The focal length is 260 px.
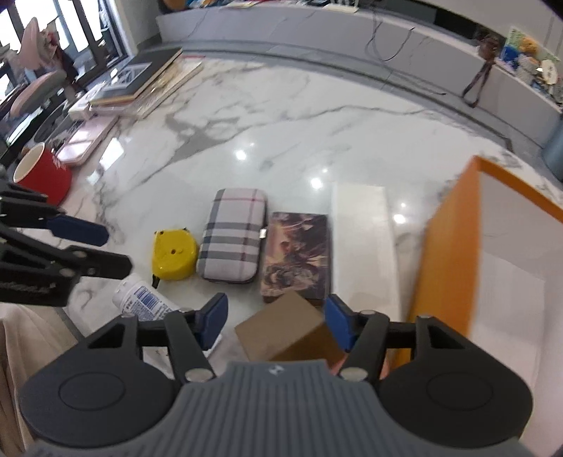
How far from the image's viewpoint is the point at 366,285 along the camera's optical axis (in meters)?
0.211

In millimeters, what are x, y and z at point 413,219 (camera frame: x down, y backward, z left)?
(-20, -272, -155)

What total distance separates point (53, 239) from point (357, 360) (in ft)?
1.413

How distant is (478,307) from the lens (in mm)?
213

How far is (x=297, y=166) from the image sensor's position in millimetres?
319

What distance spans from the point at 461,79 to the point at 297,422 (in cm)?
167.8

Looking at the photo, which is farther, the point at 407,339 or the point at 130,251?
the point at 130,251

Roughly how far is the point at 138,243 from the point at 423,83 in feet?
5.225

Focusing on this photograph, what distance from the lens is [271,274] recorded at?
9.00 inches

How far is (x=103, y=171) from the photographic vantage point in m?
0.350

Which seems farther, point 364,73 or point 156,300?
point 364,73

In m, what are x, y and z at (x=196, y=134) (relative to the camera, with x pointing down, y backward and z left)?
(-0.157, -0.367, 0.122)

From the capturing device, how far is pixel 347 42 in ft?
3.946

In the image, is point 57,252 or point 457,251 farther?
point 457,251

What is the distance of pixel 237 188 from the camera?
0.283 m

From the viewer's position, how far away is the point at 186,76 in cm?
45.8

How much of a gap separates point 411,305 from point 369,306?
2.05 inches

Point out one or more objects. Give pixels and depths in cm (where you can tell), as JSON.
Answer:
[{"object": "yellow tape measure", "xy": [174, 255], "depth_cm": 24.7}, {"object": "brown cardboard box", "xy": [285, 330], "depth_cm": 16.8}, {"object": "dark printed box", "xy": [299, 253], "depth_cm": 23.6}, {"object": "white box", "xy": [362, 239], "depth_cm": 23.2}, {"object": "red mug", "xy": [44, 174]}, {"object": "plaid case", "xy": [232, 236], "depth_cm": 25.1}]
